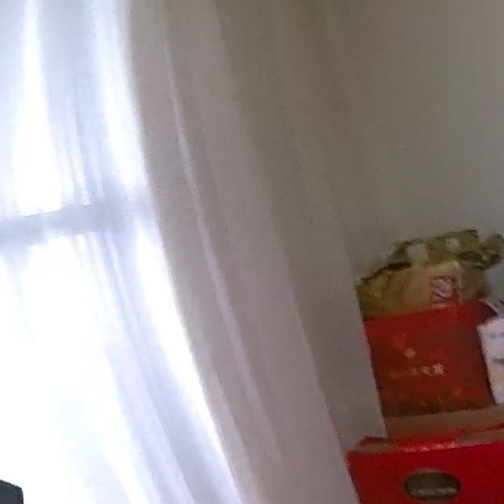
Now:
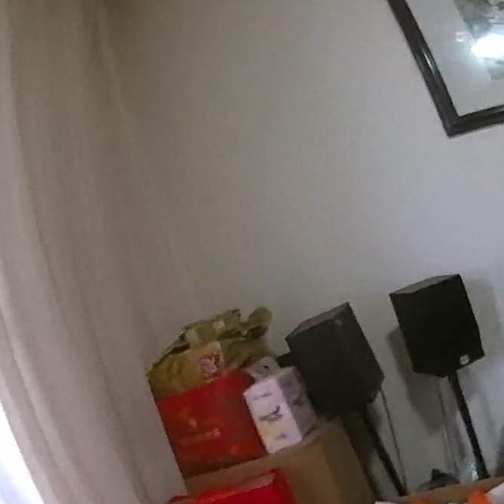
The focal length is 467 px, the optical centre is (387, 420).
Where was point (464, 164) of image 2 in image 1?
out of view
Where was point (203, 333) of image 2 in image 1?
[434, 250]
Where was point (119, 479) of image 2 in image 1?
[316, 409]
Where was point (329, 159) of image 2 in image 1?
out of view
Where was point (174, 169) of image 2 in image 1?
[389, 72]
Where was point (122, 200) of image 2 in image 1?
[331, 94]
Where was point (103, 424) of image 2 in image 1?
[306, 338]
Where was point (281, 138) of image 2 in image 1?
out of view
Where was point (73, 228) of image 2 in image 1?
[280, 107]
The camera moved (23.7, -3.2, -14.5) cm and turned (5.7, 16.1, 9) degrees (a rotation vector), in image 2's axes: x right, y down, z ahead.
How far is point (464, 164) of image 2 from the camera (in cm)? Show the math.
Match in image 1: out of view, so can't triangulate
Depth: about 112.4 cm
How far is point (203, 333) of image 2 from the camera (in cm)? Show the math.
Match in image 1: (434, 250)
Lens distortion: too large to triangulate
Depth: about 104.3 cm
